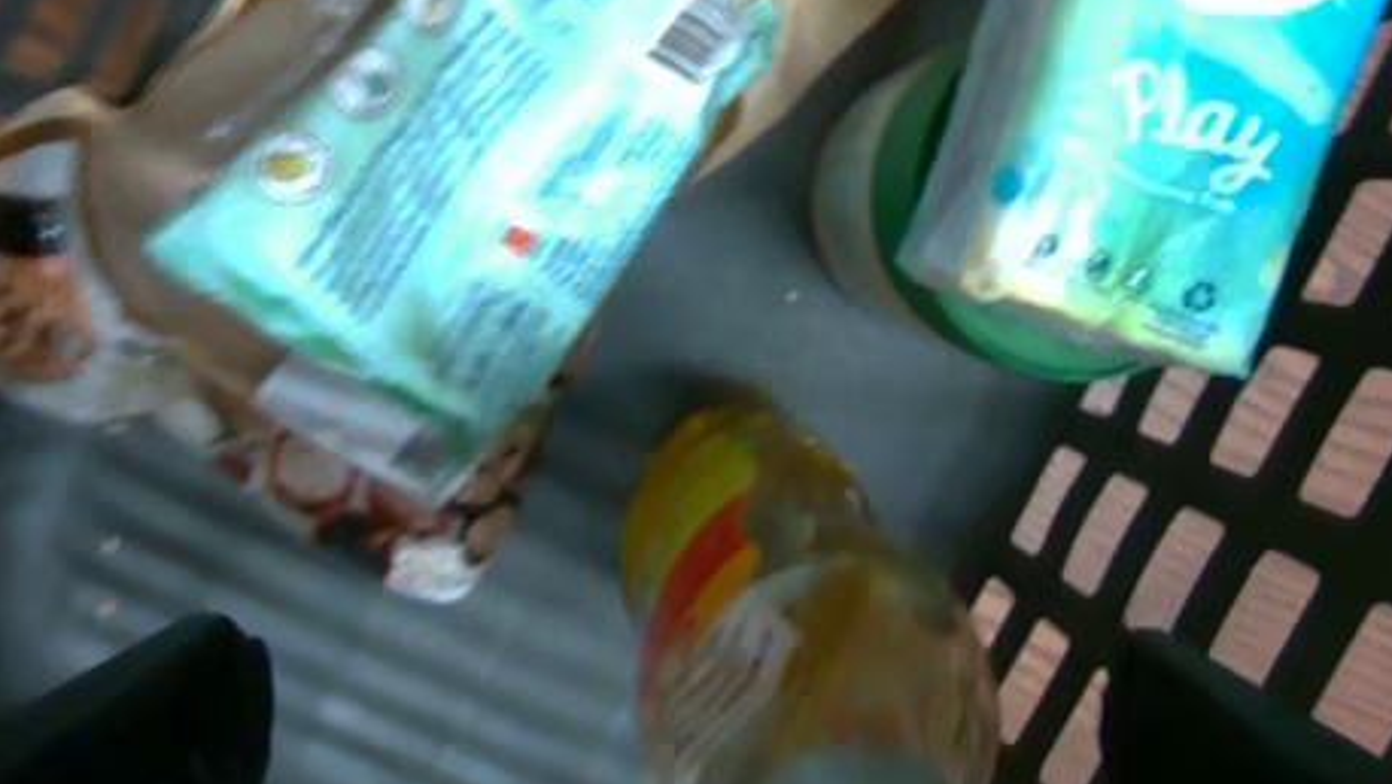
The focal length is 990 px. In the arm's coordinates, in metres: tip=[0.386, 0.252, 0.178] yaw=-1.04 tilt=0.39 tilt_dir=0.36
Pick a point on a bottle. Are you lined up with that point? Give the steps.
Bottle: pixel (819, 703)
Going straight down, the gripper lands at: (629, 409)
Offset right in the image ~ 0.019 m
Offset up in the image ~ -0.013 m
Image right, in the arm's axes = (cos(yaw), sin(yaw)) = (cos(-1.04), sin(-1.04)) = (0.506, -0.862)
Image up, in the arm's axes = (-sin(yaw), cos(yaw)) = (0.862, 0.506)
Move = offset right * image right + offset up * image up = 0.019 * (0.506, -0.862) + (-0.013) * (0.862, 0.506) = (-0.002, -0.023) m
Goal = tip + move = (0.386, 0.252) + (-0.002, -0.023) = (0.384, 0.229) m
Distance to move = sqrt((-0.002)**2 + (-0.023)**2) = 0.023 m
Lined up (within 0.02 m)? 0.023 >= 0.02, so no
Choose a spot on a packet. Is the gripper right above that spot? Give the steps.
Packet: pixel (414, 232)
Going straight down, the gripper lands at: (629, 409)
Offset right in the image ~ -0.041 m
Offset up in the image ~ 0.043 m
Image right, in the arm's axes = (cos(yaw), sin(yaw)) = (cos(-1.04), sin(-1.04)) = (0.506, -0.862)
Image up, in the arm's axes = (-sin(yaw), cos(yaw)) = (0.862, 0.506)
Move = offset right * image right + offset up * image up = -0.041 * (0.506, -0.862) + 0.043 * (0.862, 0.506) = (0.016, 0.057) m
Goal = tip + move = (0.386, 0.252) + (0.016, 0.057) = (0.402, 0.309) m
Distance to move = sqrt(0.016**2 + 0.057**2) = 0.059 m
Lined up (within 0.02 m)? 0.059 >= 0.02, so no
